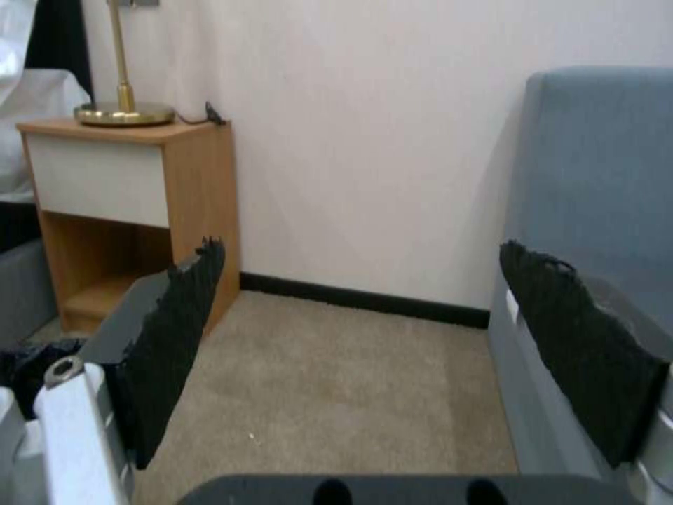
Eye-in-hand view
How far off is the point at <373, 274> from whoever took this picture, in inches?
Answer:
43.4 in.
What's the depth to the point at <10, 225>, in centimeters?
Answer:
88.8 cm.
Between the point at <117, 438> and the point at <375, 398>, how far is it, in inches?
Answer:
31.9 in.
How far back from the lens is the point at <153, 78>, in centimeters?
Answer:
108.6 cm.
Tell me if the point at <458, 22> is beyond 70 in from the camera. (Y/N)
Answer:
N.
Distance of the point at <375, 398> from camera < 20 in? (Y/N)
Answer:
N.
